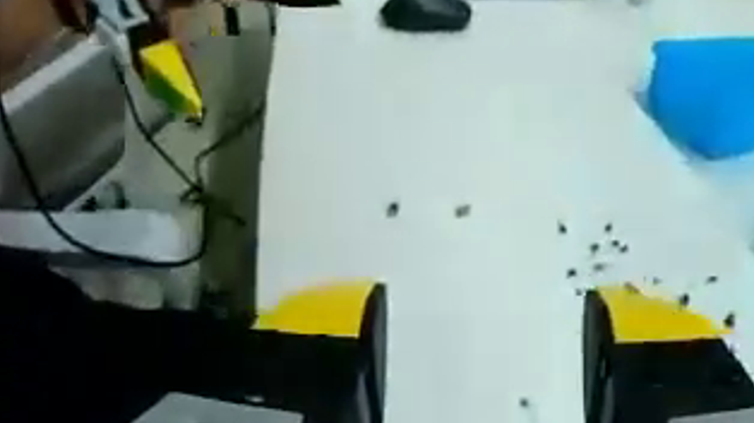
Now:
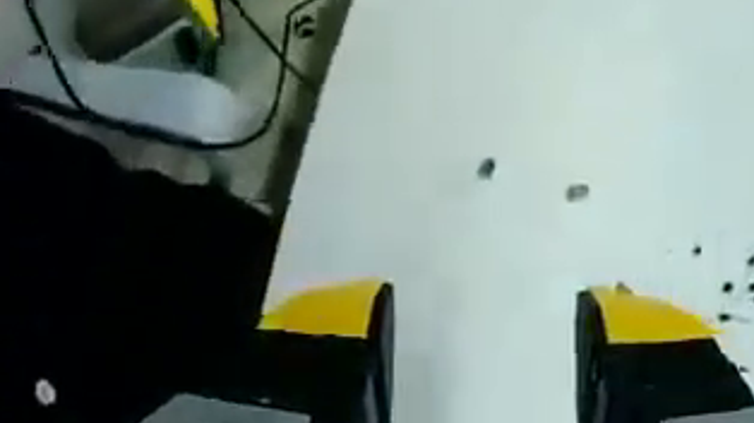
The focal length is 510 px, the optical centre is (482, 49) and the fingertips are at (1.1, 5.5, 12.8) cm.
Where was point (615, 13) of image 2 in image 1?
[462, 96]
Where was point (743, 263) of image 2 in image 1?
[602, 230]
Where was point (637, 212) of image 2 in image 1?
[515, 214]
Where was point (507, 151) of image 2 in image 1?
[407, 192]
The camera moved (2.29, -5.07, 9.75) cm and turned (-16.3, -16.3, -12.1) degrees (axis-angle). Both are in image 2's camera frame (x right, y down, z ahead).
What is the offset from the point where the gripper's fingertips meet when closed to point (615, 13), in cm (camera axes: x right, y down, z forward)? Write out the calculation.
Match in image 1: (462, 96)
Lens distortion: small
Without the rotation = (462, 96) rotated by (16.3, 16.3, 12.1) degrees = (616, -41)
Disparity in y = -41 − 13 = -54 px
Pixels from centre = -41 − 49 = -90 px
Depth = (focal length × move down − pixels from centre × move ahead) / disparity = (510 × (-5.07) − (-90) × 9.75) / (-54) = (-2585.7 − (-877.5)) / (-54) = -1708.2 / (-54) = 31.6 cm
Right of the camera ≈ 8.5 cm
Down from the camera ≈ -2.3 cm
From the fingertips = (right, down, depth) − fingertips = (8.5, -2.3, 31.6) − (1.1, 5.5, 12.8) = (7.4, -7.8, 18.8) cm
Is that point where the fingertips would close? no
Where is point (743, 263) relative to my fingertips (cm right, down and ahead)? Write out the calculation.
Match in image 1: (602, 230)
Lens distortion: too large to triangulate
Estimated depth ≈ 21.3 cm
Right of the camera ≈ 13.0 cm
Down from the camera ≈ 10.6 cm
From the fingertips = (right, down, depth) − fingertips = (13.0, 10.6, 21.3) − (1.1, 5.5, 12.8) = (11.9, 5.1, 8.5) cm
Is that point where the fingertips would close? no
